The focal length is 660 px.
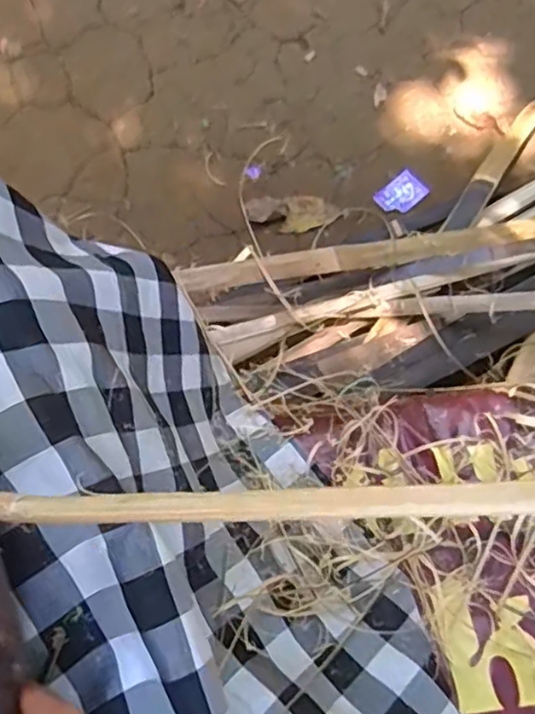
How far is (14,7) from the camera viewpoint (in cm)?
125.5

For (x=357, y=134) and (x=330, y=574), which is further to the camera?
(x=357, y=134)

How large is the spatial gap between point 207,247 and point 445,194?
0.410 m

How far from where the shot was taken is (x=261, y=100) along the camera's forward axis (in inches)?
46.75

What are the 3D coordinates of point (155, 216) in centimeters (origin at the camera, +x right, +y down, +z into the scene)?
(-19.2, -24.0, 114.1)

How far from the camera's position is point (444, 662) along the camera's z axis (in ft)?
1.660

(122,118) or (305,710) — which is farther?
(122,118)

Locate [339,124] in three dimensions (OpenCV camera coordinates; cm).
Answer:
(12.5, -40.3, 117.4)

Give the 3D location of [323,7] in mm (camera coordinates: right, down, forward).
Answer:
(102, -638, 1240)

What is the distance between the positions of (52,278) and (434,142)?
90.9 centimetres

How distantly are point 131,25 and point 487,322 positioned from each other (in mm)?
853

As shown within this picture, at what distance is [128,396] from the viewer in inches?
16.69

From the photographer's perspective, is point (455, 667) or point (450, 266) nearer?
point (455, 667)

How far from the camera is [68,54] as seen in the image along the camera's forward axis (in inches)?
47.63

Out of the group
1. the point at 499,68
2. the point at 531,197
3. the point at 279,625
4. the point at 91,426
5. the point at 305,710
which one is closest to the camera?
the point at 91,426

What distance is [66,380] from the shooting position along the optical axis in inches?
14.90

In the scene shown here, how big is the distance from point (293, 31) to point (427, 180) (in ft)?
1.218

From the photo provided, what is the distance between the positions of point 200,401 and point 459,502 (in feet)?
1.114

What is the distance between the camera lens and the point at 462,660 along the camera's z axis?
0.509 m

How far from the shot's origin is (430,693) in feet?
1.535

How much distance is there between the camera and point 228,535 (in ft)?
1.604

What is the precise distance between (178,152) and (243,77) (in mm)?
181

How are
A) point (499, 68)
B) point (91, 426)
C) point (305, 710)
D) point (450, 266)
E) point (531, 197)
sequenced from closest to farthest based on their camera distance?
point (91, 426), point (305, 710), point (450, 266), point (531, 197), point (499, 68)
